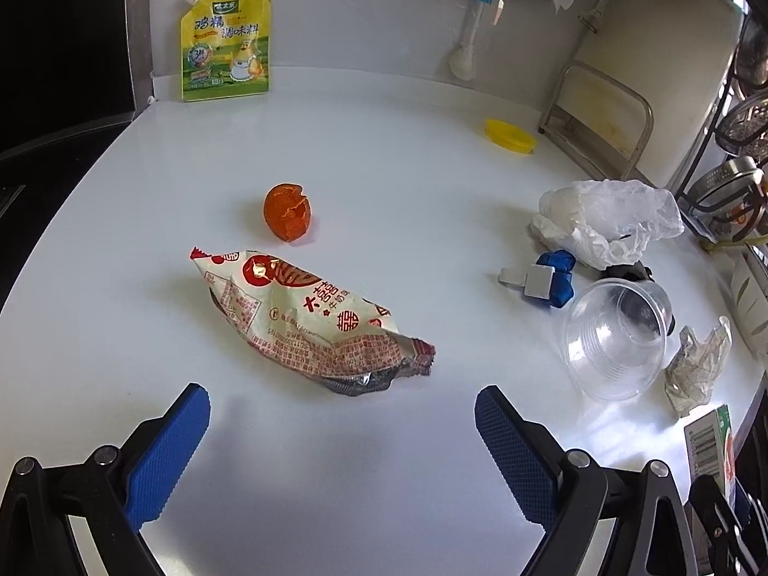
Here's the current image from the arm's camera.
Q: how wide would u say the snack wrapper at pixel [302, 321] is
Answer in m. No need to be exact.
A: Around 0.04m, I'd say.
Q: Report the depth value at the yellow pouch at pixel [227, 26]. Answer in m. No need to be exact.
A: 0.32m from the camera.
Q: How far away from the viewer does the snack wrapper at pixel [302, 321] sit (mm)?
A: 142mm from the camera.
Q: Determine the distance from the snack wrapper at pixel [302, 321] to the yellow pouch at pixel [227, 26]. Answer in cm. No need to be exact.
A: Around 44cm, point to point.
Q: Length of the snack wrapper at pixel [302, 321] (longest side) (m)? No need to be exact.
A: Roughly 0.11m.
